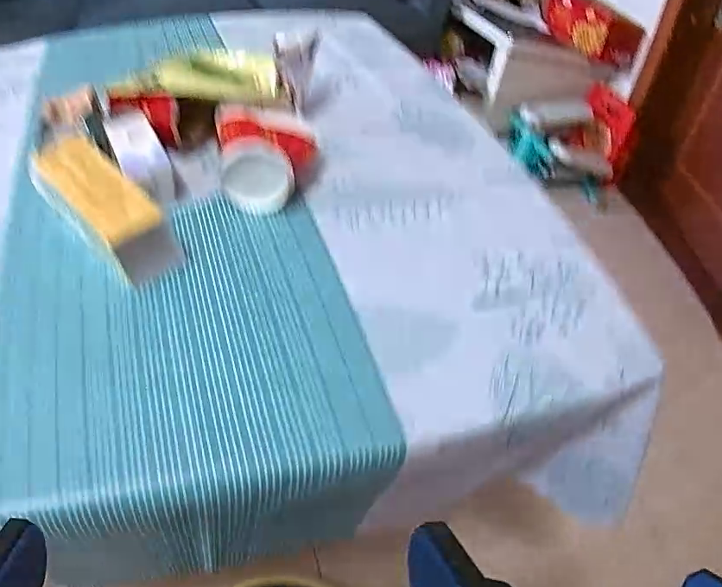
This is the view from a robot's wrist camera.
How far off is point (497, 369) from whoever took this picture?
The depth is 0.351 m.
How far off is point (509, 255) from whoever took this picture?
The depth is 0.438 m.
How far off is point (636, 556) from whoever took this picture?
The depth is 0.999 m.
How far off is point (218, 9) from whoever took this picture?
The depth is 1.644 m.
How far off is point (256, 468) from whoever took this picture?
The depth is 0.270 m.
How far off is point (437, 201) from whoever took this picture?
The depth is 0.473 m.
